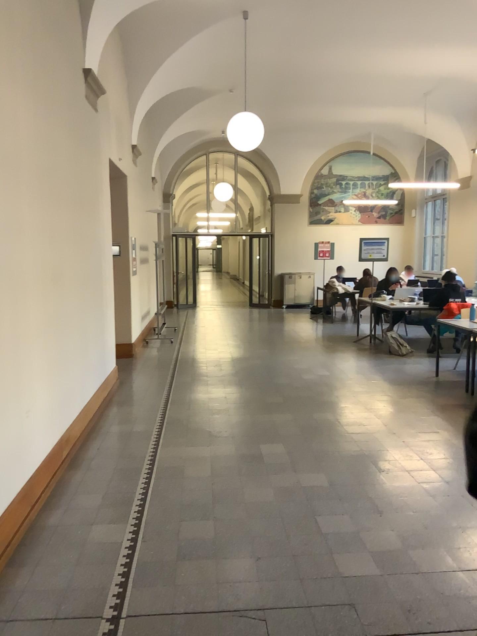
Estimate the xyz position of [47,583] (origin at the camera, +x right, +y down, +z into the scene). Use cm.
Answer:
(-89, 127, 246)

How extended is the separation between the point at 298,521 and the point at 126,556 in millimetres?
978

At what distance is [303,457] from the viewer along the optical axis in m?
4.00

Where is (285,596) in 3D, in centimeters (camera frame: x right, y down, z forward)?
(22, 129, 239)

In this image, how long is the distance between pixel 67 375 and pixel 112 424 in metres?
0.92

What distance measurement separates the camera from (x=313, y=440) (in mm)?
4355

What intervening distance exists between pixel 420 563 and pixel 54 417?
8.03 ft

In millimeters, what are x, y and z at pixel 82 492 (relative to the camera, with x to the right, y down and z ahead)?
(-1004, 1168, 3408)

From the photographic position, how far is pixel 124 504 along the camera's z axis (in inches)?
128

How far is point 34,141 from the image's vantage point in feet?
10.7

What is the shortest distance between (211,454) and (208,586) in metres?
1.61

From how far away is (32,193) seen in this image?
10.5 ft

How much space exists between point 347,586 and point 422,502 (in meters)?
1.05

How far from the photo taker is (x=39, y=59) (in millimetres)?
3432

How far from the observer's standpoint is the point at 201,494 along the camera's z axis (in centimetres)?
339

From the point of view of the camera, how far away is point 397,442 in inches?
167

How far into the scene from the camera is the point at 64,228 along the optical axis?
3.98 m

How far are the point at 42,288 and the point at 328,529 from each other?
226 cm
